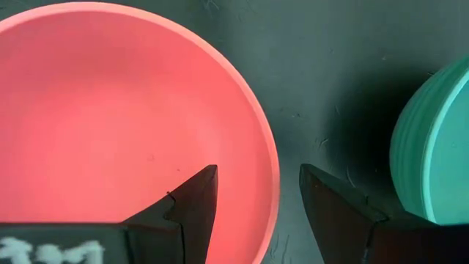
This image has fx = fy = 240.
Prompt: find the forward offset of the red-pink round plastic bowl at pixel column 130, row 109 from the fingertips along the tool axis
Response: 55 millimeters

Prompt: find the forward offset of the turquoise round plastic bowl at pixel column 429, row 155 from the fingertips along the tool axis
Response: 10 millimeters

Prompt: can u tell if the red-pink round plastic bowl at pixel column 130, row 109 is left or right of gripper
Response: Left

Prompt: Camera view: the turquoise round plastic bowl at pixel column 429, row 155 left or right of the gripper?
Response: Right

